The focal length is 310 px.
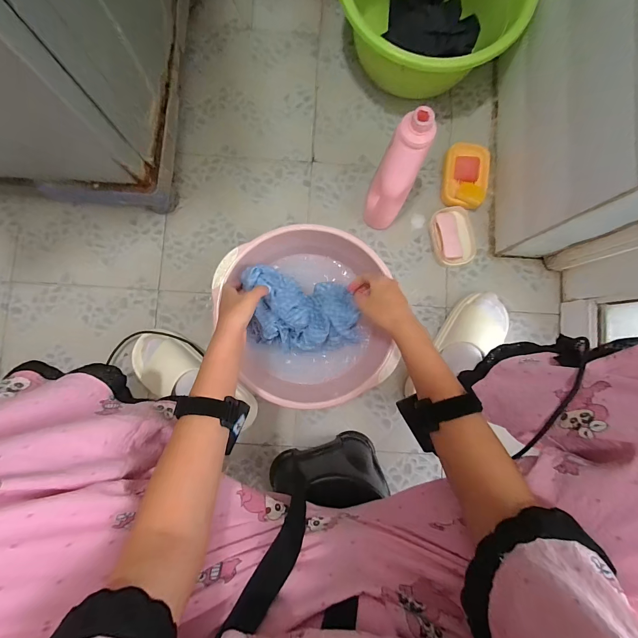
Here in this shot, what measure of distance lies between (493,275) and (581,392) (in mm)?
370

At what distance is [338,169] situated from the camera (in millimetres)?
667

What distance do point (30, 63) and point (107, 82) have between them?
0.13 m

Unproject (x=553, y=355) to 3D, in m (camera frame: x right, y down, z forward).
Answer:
(0.316, 0.050, 0.415)

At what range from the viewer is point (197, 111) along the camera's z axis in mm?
675

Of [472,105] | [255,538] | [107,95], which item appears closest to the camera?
[255,538]

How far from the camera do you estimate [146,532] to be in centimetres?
26.6

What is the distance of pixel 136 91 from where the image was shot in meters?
0.50

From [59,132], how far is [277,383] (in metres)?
0.57

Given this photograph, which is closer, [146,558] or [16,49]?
[146,558]

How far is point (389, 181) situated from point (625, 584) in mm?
530

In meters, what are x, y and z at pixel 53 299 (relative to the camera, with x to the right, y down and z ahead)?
(-0.552, -0.041, 0.642)

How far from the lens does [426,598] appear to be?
304 millimetres

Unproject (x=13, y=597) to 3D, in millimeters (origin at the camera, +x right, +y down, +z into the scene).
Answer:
(-213, 194, 215)

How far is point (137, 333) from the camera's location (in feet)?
2.02

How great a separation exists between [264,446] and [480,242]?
0.61 meters

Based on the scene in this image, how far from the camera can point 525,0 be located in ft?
1.77

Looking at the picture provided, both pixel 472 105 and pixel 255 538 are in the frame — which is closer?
pixel 255 538

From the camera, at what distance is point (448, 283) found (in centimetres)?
65.2

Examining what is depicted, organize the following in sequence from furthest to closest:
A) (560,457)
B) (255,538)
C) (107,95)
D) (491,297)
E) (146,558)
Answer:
(491,297) > (107,95) > (255,538) > (560,457) > (146,558)

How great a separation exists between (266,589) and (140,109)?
27.47 inches

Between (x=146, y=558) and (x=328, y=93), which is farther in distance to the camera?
(x=328, y=93)

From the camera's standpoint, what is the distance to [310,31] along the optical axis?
0.70 metres
